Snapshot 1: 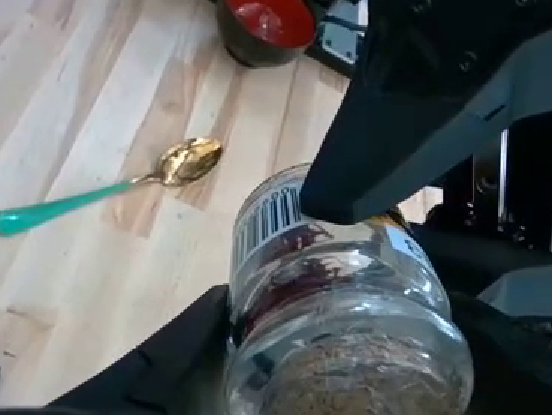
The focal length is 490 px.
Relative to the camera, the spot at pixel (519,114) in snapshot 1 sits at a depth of 10.7 cm.
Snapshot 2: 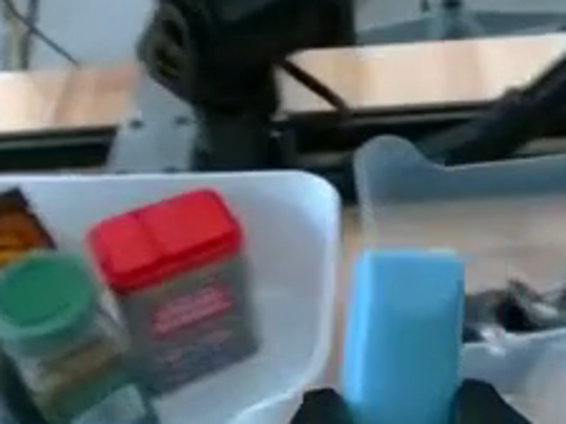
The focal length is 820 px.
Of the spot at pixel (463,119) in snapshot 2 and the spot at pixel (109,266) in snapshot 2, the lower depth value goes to the spot at pixel (109,266) in snapshot 2.
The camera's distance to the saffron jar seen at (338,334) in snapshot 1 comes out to 6.8 cm.
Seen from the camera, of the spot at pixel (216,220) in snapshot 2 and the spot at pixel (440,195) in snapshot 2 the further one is the spot at pixel (440,195) in snapshot 2.
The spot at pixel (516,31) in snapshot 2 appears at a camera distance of 211.1 cm.
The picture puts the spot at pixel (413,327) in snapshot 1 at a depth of 7.0 cm.
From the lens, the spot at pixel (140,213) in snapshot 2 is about 38.5 cm away.
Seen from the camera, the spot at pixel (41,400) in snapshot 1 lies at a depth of 33.1 cm.
